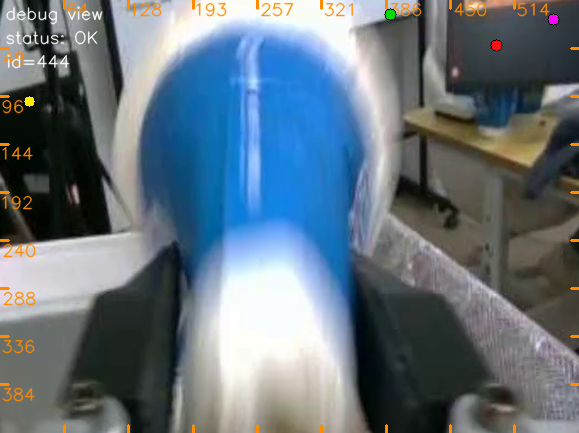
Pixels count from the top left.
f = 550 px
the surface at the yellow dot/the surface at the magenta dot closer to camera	the surface at the magenta dot
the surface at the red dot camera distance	124cm
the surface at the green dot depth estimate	290cm
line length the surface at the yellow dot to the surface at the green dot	181cm
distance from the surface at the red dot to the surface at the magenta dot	11cm
